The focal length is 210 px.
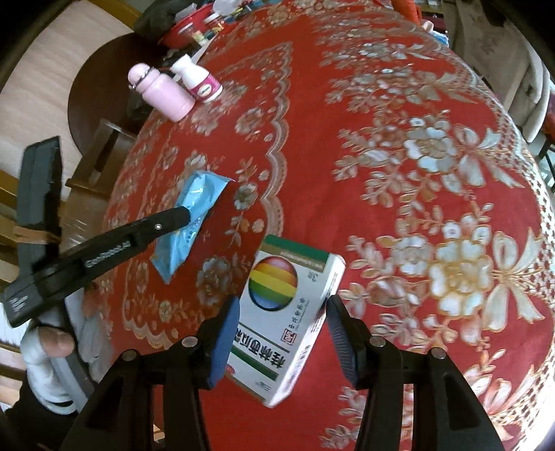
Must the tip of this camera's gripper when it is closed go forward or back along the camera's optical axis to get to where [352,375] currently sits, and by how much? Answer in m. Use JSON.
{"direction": "back", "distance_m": 0.061}

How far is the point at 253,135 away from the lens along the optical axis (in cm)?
22.2

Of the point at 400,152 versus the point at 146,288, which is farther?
the point at 146,288

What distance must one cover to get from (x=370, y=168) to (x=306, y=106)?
0.376ft

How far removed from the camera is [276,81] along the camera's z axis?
0.243m

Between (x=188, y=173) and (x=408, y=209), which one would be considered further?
(x=188, y=173)

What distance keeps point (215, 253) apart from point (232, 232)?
0.086ft

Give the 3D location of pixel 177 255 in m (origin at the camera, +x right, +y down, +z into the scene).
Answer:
(-0.096, 0.008, 0.187)

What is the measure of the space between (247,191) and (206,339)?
0.491 feet

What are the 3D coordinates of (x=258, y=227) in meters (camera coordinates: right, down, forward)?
(-0.017, -0.016, 0.180)

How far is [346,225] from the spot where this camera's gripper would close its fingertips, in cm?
7.1

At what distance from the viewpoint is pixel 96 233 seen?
2.324 feet

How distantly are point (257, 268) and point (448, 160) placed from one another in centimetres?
16.7

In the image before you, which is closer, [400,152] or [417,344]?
[417,344]

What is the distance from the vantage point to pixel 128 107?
0.631 meters

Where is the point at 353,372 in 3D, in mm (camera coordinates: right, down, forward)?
(28, 48, 68)

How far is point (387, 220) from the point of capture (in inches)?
5.20

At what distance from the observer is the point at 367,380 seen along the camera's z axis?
0.204 feet

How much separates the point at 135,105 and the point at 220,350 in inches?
41.70

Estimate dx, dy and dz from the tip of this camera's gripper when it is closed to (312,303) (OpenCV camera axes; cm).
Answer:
(1.7, -0.5, -1.5)

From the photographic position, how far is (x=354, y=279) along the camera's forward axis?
0.133 metres

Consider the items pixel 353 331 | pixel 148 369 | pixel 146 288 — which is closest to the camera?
pixel 148 369

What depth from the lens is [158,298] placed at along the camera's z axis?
22.2 cm

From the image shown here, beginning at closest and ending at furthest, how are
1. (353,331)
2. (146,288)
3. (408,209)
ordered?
(353,331) < (408,209) < (146,288)

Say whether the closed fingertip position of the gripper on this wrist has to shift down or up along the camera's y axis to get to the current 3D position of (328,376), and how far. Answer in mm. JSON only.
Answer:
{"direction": "down", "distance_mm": 50}

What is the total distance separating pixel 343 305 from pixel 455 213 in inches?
4.05

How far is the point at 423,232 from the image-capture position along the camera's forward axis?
11.8 centimetres
